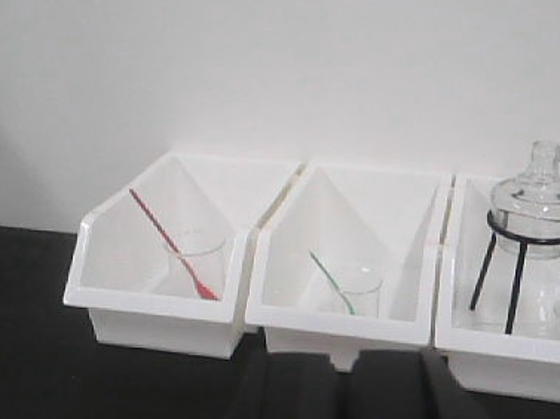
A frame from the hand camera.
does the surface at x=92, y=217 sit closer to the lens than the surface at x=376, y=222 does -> Yes.
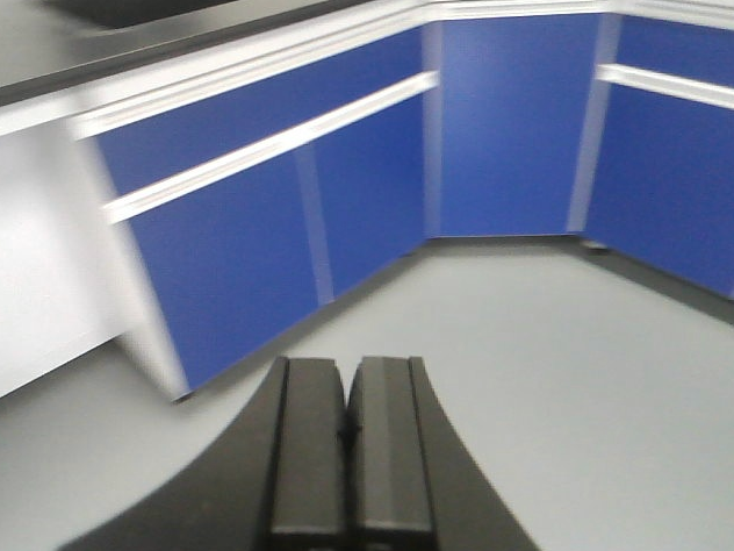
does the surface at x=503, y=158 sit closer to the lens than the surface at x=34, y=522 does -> No.
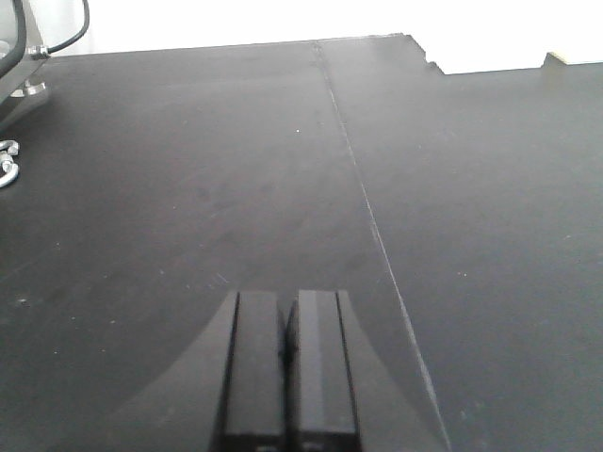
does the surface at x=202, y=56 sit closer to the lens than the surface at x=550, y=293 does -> No.
